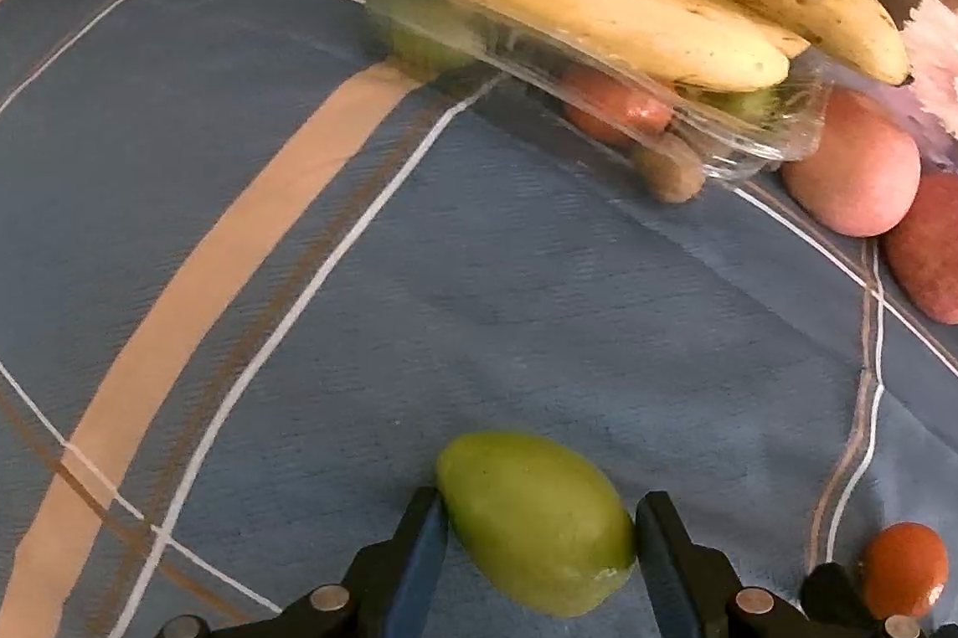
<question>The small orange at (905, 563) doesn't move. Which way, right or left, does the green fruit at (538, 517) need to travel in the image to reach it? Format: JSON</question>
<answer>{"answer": "right"}</answer>
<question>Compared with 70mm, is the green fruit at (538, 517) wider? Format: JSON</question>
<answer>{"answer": false}</answer>
